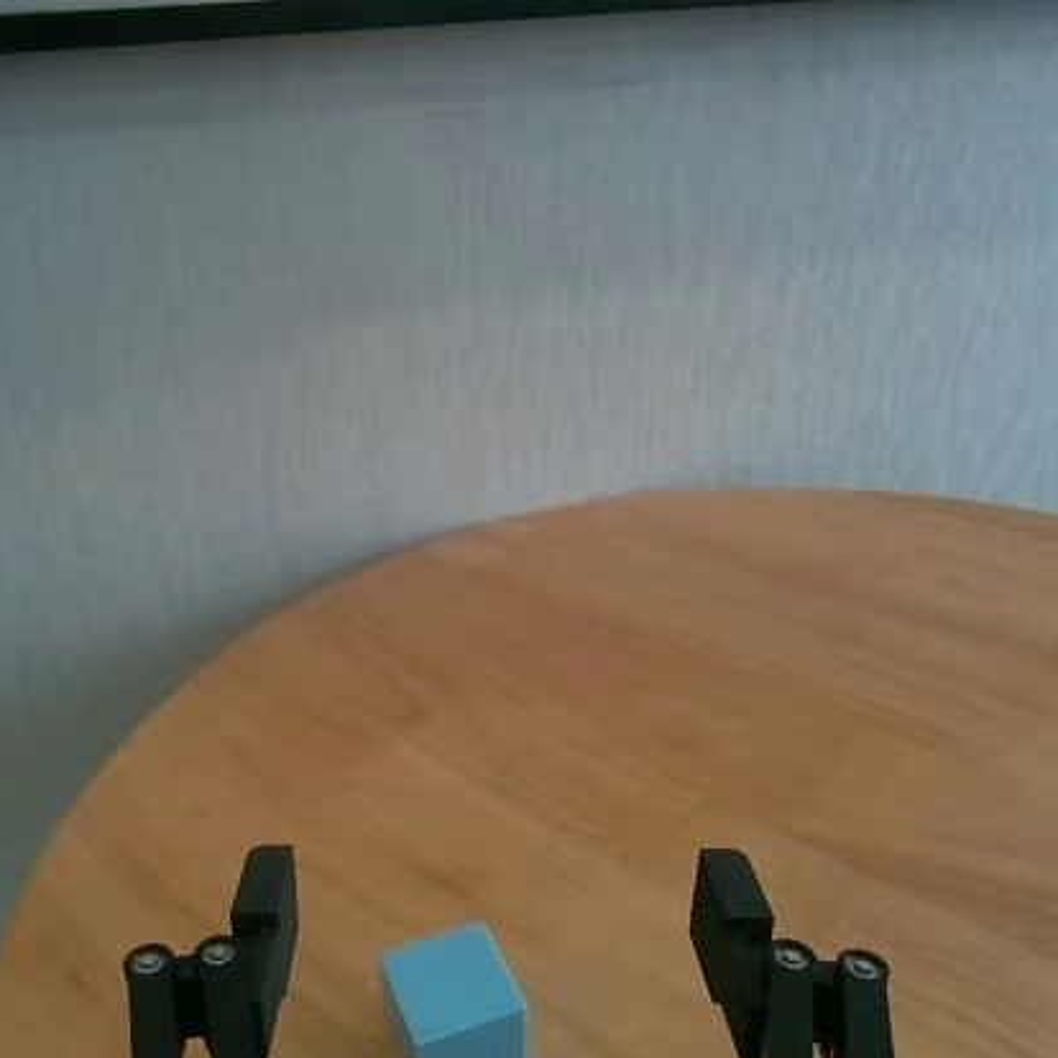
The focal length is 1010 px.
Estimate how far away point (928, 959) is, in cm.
29.0
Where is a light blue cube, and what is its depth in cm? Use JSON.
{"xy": [458, 1010], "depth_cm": 24.9}
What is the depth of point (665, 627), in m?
0.451
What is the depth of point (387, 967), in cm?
26.2
